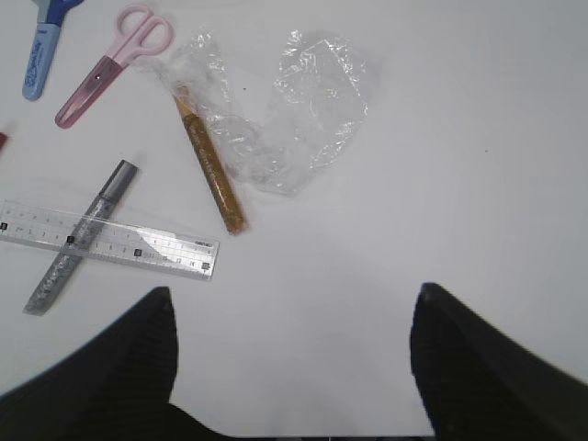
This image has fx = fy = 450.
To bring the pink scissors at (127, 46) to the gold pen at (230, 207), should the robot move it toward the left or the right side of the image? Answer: right
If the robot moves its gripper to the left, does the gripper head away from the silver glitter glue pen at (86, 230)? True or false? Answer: false
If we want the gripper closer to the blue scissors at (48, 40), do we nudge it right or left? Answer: left
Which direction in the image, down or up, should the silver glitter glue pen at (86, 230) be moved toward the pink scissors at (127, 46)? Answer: up
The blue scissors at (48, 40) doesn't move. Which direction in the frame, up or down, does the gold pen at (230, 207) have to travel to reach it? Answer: up
